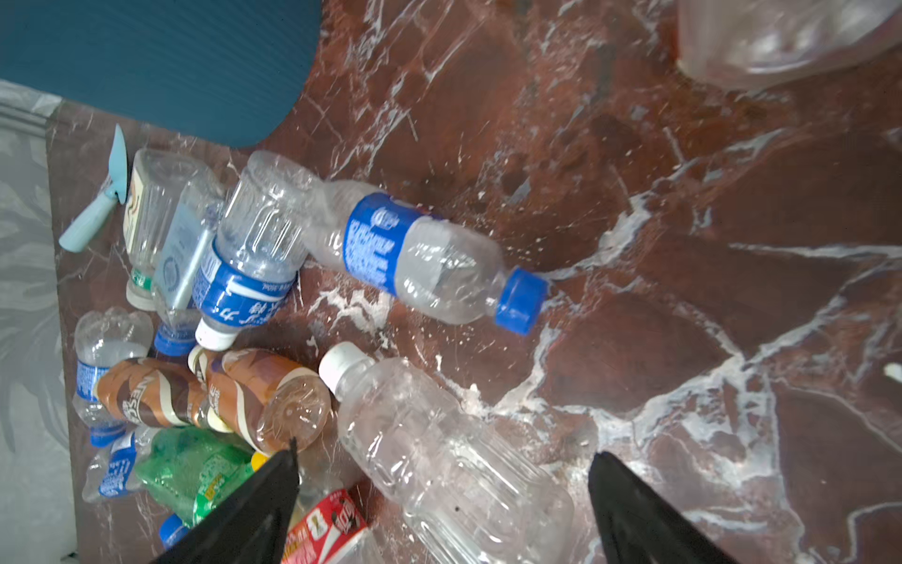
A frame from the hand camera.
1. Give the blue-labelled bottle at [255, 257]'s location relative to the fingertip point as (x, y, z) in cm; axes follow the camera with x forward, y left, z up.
(13.3, 13.1, 6.8)
